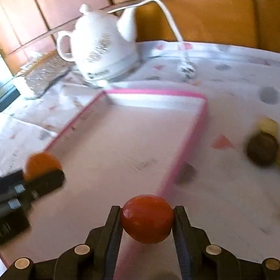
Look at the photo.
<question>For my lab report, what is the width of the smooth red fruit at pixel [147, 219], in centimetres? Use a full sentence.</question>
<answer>From the image, the width of the smooth red fruit at pixel [147, 219] is estimated at 2.9 centimetres.</answer>
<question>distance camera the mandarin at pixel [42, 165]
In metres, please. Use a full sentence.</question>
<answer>From the lens, the mandarin at pixel [42, 165] is about 0.162 metres away.</answer>
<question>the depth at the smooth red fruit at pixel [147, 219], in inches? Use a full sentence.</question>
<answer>In camera coordinates, the smooth red fruit at pixel [147, 219] has a depth of 3.9 inches.</answer>
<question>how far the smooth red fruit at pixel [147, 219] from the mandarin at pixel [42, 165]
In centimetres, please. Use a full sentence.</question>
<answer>As the crow flies, the smooth red fruit at pixel [147, 219] to the mandarin at pixel [42, 165] is 11.4 centimetres.</answer>
